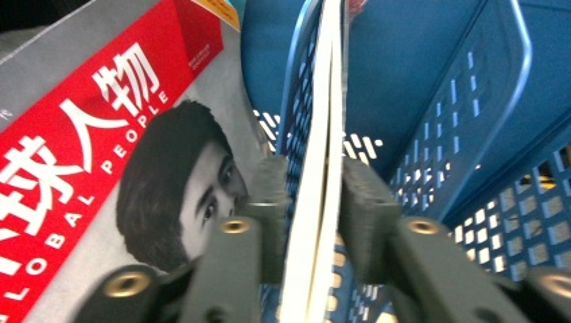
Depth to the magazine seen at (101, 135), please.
13.0cm

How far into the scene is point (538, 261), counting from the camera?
18.0cm

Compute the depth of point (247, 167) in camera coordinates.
25.7cm

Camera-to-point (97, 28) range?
11.8cm

